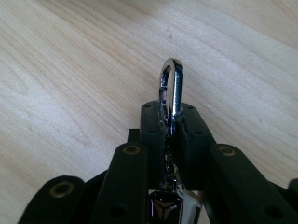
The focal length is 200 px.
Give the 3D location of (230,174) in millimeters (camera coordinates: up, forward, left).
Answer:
(-19, 62, -25)

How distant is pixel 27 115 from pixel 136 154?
85mm

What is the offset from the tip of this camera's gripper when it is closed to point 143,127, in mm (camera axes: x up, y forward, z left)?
(0, -29, 12)

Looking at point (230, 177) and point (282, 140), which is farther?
point (282, 140)

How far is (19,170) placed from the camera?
4.77 inches

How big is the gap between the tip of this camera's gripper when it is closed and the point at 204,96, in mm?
29

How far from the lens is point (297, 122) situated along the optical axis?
12.1 centimetres

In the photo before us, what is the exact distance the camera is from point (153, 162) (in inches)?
3.21

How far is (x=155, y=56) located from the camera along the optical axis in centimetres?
12.1

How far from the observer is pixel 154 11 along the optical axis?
12.1 cm

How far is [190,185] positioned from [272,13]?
11.3 centimetres

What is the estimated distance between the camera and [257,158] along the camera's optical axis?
12.1 centimetres

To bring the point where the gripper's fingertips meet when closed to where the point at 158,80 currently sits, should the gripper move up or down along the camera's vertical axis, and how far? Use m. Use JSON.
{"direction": "up", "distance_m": 0.025}

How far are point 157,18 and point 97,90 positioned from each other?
0.185 feet

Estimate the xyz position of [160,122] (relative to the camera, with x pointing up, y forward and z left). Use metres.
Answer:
(-0.005, 0.088, -0.005)

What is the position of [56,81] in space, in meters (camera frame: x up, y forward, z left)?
(0.018, 0.121, 0.055)

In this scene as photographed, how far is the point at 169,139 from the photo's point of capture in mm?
93

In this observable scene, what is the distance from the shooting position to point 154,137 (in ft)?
0.26

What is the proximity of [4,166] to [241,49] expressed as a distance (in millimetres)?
159

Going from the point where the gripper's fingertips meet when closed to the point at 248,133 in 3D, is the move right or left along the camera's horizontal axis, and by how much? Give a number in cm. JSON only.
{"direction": "right", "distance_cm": 5.0}

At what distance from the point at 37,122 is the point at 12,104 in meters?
0.02

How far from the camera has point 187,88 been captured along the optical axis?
121 mm

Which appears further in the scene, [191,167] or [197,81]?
[197,81]

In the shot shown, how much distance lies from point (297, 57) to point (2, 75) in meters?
0.18
